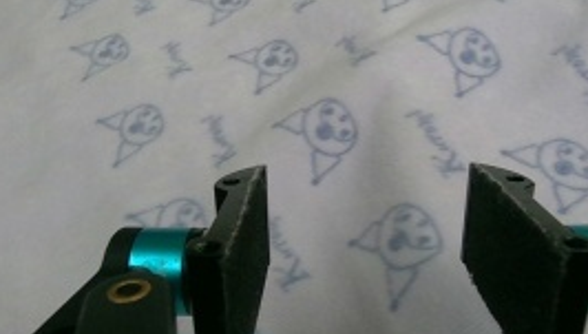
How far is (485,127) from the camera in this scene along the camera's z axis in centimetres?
16.3

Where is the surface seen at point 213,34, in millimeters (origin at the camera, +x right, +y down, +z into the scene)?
(-35, -59, 217)

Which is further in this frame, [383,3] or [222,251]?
[383,3]

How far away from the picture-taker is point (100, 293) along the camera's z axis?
0.068m

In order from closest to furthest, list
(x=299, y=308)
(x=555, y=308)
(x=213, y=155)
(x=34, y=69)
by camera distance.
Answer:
(x=555, y=308)
(x=299, y=308)
(x=213, y=155)
(x=34, y=69)

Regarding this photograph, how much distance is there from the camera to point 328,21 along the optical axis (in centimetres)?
20.9

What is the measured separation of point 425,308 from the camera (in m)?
0.132

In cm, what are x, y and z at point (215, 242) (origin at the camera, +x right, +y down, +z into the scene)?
(-1.2, 1.2, 7.6)

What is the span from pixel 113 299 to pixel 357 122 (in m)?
0.122

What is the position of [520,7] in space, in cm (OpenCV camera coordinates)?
(9.3, -6.6, 19.5)

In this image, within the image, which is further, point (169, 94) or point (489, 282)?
point (169, 94)

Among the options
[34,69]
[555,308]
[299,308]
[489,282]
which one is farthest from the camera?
[34,69]

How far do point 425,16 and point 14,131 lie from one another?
6.99 inches

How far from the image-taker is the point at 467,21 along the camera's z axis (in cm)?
19.5

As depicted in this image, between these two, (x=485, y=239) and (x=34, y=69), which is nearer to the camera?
(x=485, y=239)

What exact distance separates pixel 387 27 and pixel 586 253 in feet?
0.496

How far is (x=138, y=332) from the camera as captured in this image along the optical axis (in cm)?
6.0

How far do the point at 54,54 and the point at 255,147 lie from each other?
0.120 m

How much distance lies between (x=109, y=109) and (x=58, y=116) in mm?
22

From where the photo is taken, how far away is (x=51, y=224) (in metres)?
0.174

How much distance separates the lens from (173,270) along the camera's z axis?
0.077 m

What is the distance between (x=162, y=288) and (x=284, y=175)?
10.0 centimetres

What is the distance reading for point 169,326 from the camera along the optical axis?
61 millimetres
